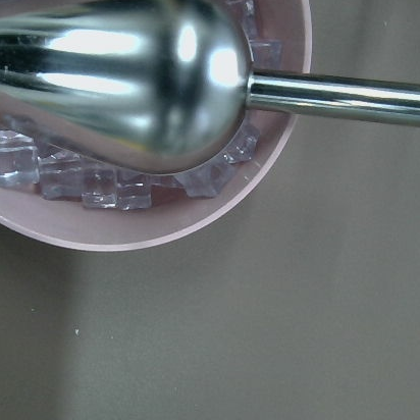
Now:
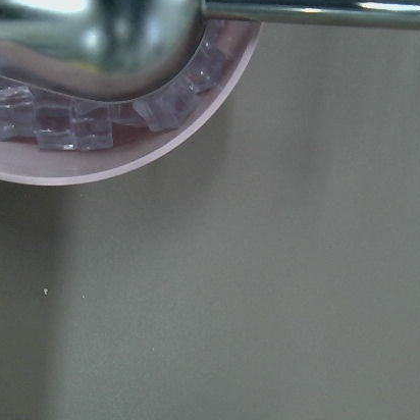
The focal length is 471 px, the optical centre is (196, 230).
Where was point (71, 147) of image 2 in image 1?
[113, 206]
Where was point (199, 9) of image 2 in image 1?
[244, 101]
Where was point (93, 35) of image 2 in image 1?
[146, 119]
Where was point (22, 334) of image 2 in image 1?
[53, 372]
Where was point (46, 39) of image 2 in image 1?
[104, 121]
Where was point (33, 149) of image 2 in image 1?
[77, 207]
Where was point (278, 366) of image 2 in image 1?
[292, 407]
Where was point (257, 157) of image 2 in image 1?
[279, 212]
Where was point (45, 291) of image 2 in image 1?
[76, 331]
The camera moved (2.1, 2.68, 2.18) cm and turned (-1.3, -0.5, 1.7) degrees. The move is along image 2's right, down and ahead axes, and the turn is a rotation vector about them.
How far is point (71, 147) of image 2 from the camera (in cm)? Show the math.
In image 1: (113, 206)
Lens distortion: small
Without the rotation = (113, 206) rotated by (1.3, 0.5, -1.7) degrees = (116, 198)
Disparity in y = 198 - 147 = 51 px
Pixels from centre = 198 - 230 = -32 px
Depth = (focal length * move down - pixels from centre * move ahead) / disparity = (471 * 2.68 - (-32) * 2.18) / 51 = (1262.28 - (-69.76)) / 51 = 1332.04 / 51 = 26.1 cm
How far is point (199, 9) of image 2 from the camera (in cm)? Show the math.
In image 1: (244, 101)
Lens distortion: small
Without the rotation = (244, 101) rotated by (1.3, 0.5, -1.7) degrees = (244, 88)
Disparity in y = 88 - 9 = 79 px
Pixels from centre = 88 - 230 = -142 px
Depth = (focal length * move down - pixels from centre * move ahead) / disparity = (471 * 2.68 - (-142) * 2.18) / 79 = (1262.28 - (-309.56)) / 79 = 1571.84 / 79 = 19.9 cm
